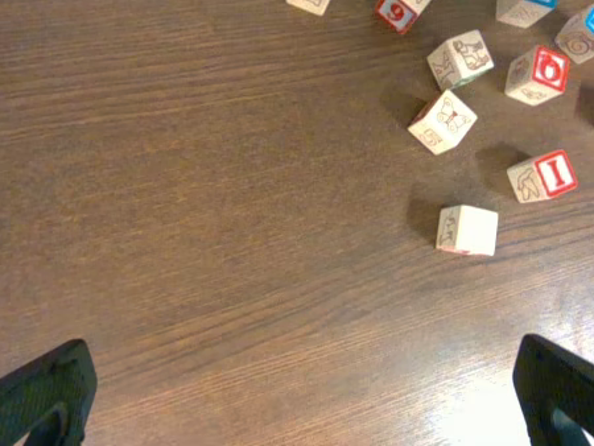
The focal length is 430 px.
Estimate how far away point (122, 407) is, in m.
0.26
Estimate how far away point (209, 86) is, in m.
0.30
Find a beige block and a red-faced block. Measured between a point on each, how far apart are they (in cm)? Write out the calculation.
Beige block: at (466, 222), depth ≈ 29.4 cm
Red-faced block: at (539, 70), depth ≈ 32.1 cm
Offset across the image ≈ 13.1 cm
Depth offset = 32.1 - 29.4 = 2.7 cm
Straight-line distance = √(offset across the image² + depth offset²) = √(13.1² + 2.7²) = 13.4 cm
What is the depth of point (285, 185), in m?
0.30
